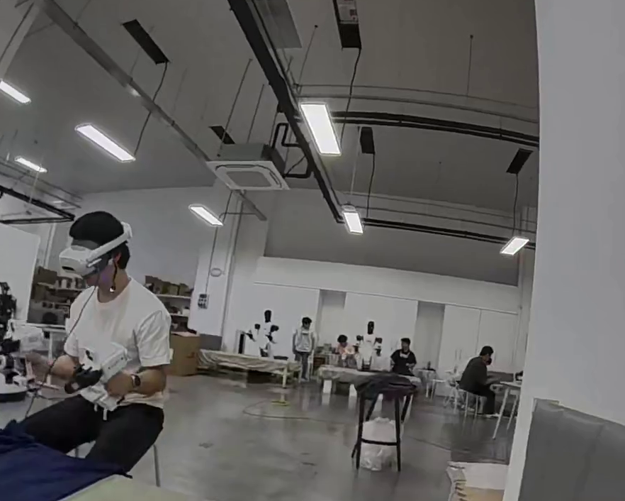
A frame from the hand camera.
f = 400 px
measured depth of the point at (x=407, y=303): 8.48 m
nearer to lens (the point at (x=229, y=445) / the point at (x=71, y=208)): The point at (x=229, y=445)
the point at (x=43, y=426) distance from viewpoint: 1.19 m
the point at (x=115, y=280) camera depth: 1.42 m
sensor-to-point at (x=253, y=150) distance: 5.94 m
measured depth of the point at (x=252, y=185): 6.64 m
